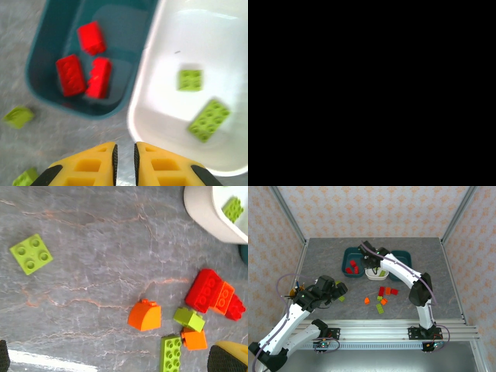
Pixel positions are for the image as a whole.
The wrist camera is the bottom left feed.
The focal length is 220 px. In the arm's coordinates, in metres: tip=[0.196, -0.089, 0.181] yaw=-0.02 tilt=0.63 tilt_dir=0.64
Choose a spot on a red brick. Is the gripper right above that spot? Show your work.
Red brick: at (204, 290)
Spot straight below the gripper: (30, 289)
Gap right in the picture ≈ 0.254 m
Gap up in the picture ≈ -0.025 m
Picture right, in the arm's axes = (cos(yaw), sin(yaw)) = (cos(-0.02), sin(-0.02)) = (1.000, -0.020)
Picture up, in the arm's axes = (-sin(yaw), cos(yaw)) = (0.020, 1.000)
Move = gap right × picture right + gap up × picture up = 0.254 × (1.000, -0.020) + (-0.025) × (0.020, 1.000) = (0.254, -0.030) m
Target = tip + move = (0.196, -0.089) + (0.254, -0.030) = (0.450, -0.119) m
Length of the move = √(0.254² + (-0.030)²) = 0.256 m
Lined up (within 0.02 m)? 0.256 ≥ 0.02, so no
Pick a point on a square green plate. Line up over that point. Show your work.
Square green plate: at (31, 253)
Spot straight below the gripper: (30, 289)
Gap right in the picture ≈ -0.002 m
Gap up in the picture ≈ 0.040 m
Picture right, in the arm's axes = (cos(yaw), sin(yaw)) = (cos(-0.02), sin(-0.02)) = (1.000, -0.020)
Picture up, in the arm's axes = (-sin(yaw), cos(yaw)) = (0.020, 1.000)
Move = gap right × picture right + gap up × picture up = -0.002 × (1.000, -0.020) + 0.040 × (0.020, 1.000) = (-0.001, 0.040) m
Target = tip + move = (0.196, -0.089) + (-0.001, 0.040) = (0.195, -0.049) m
Length of the move = √((-0.001)² + 0.040²) = 0.040 m
Lined up before the move (within 0.02 m)? 0.040 ≥ 0.02, so no
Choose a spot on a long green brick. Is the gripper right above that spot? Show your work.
Long green brick: at (170, 357)
Spot straight below the gripper: (30, 289)
Gap right in the picture ≈ 0.193 m
Gap up in the picture ≈ -0.122 m
Picture right, in the arm's axes = (cos(yaw), sin(yaw)) = (cos(-0.02), sin(-0.02)) = (1.000, -0.020)
Picture up, in the arm's axes = (-sin(yaw), cos(yaw)) = (0.020, 1.000)
Move = gap right × picture right + gap up × picture up = 0.193 × (1.000, -0.020) + (-0.122) × (0.020, 1.000) = (0.191, -0.126) m
Target = tip + move = (0.196, -0.089) + (0.191, -0.126) = (0.387, -0.215) m
Length of the move = √(0.191² + (-0.126)²) = 0.229 m
Lined up (within 0.02 m)? 0.229 ≥ 0.02, so no
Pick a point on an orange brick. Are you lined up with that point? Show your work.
Orange brick: at (220, 297)
Spot straight below the gripper: (30, 289)
Gap right in the picture ≈ 0.295 m
Gap up in the picture ≈ -0.040 m
Picture right, in the arm's axes = (cos(yaw), sin(yaw)) = (cos(-0.02), sin(-0.02)) = (1.000, -0.020)
Picture up, in the arm's axes = (-sin(yaw), cos(yaw)) = (0.020, 1.000)
Move = gap right × picture right + gap up × picture up = 0.295 × (1.000, -0.020) + (-0.040) × (0.020, 1.000) = (0.294, -0.046) m
Target = tip + move = (0.196, -0.089) + (0.294, -0.046) = (0.490, -0.135) m
Length of the move = √(0.294² + (-0.046)²) = 0.298 m
Lined up (within 0.02 m)? 0.298 ≥ 0.02, so no
